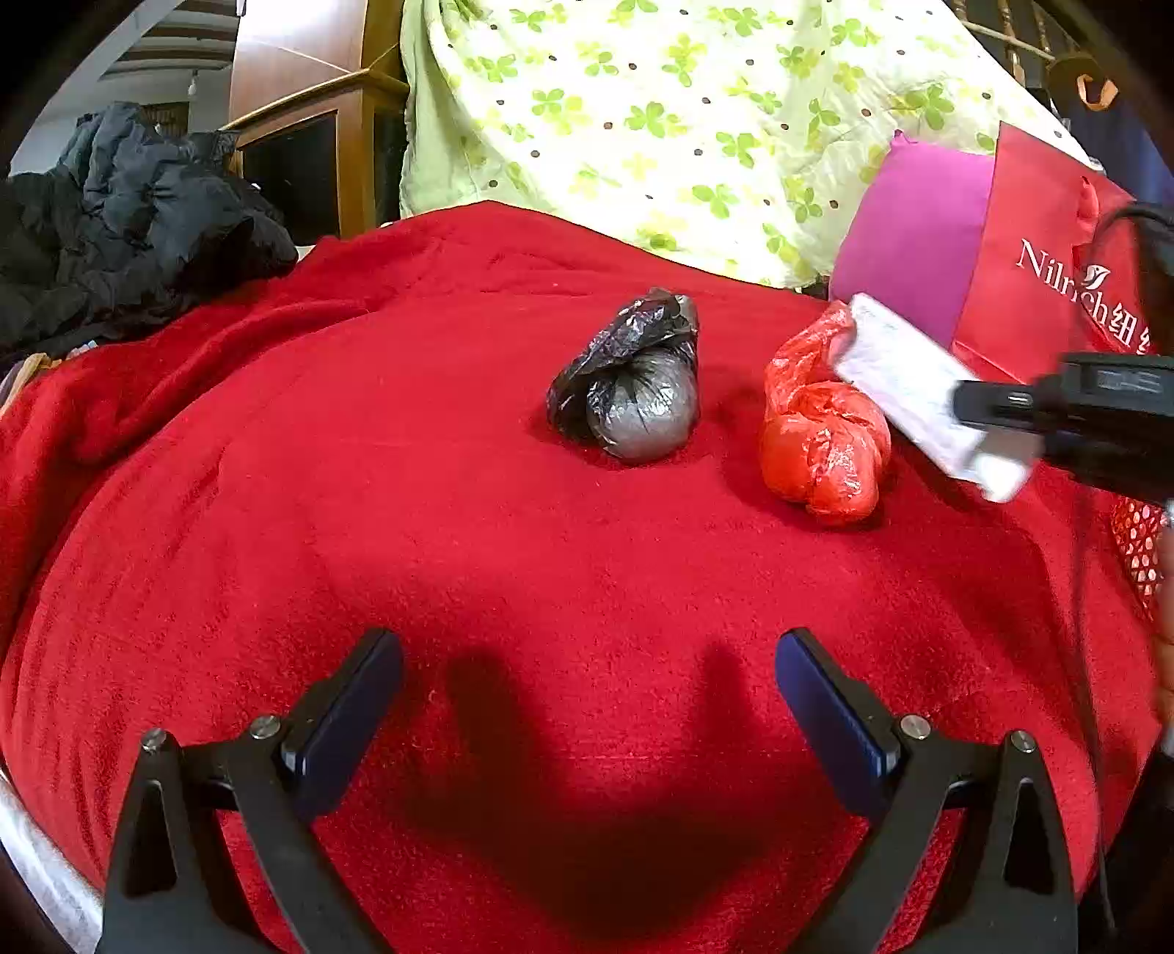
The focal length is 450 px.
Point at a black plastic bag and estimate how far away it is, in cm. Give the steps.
Pixel: (625, 395)
Edges: (594, 336), (691, 429)
Span in the image = √((691 - 594)² + (429 - 336)²) = 134 px
Actual span ≈ 6.4 cm
Depth = focal length · actual span / span in the image = 450 · 6.4 / 134 = 21.5 cm
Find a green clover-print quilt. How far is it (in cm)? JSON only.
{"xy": [715, 137], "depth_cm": 69.1}
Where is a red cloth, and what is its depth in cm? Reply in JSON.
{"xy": [332, 452], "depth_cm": 20.1}
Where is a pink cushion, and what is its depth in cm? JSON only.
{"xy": [910, 246], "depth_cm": 42.2}
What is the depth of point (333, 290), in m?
0.419
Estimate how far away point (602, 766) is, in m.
0.101
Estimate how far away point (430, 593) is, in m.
0.139
